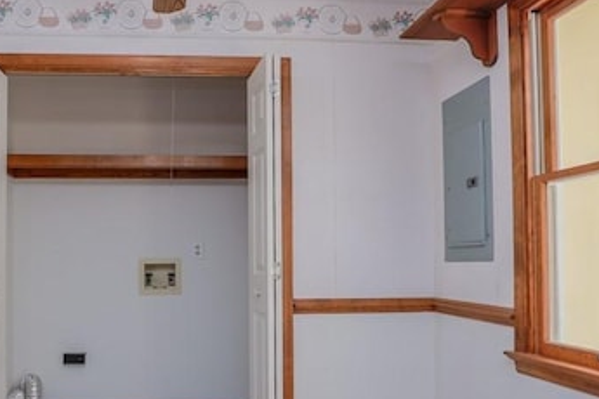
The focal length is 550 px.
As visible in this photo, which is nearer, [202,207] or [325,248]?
[325,248]

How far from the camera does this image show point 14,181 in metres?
3.59

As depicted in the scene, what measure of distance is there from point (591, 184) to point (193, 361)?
263 centimetres

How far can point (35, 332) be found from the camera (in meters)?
3.55

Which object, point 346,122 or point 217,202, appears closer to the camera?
point 346,122

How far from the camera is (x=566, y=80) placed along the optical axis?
2487 millimetres

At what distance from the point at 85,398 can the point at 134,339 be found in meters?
0.53

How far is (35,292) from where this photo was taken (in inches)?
141

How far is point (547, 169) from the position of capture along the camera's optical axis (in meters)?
2.44

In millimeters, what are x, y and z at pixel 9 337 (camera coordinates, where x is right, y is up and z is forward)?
(-2001, -949, 3449)

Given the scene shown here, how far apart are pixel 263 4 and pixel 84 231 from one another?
1.93 metres

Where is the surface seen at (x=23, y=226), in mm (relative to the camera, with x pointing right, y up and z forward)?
(-1946, -181, 3605)

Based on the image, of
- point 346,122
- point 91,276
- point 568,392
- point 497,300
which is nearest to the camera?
point 568,392

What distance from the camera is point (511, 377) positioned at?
8.20 ft

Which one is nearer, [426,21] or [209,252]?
[426,21]

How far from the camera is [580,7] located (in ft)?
7.98

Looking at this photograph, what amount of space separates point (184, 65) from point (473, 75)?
4.67 ft

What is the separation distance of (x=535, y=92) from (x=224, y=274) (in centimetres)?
227

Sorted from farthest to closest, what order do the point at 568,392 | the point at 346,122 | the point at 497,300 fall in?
the point at 346,122 > the point at 497,300 > the point at 568,392

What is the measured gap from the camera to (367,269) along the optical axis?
3066 mm

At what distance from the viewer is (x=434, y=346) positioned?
3.11 m

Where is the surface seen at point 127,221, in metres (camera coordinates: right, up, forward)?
(-1.24, -0.15, 3.80)

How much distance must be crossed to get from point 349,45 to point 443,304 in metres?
1.47
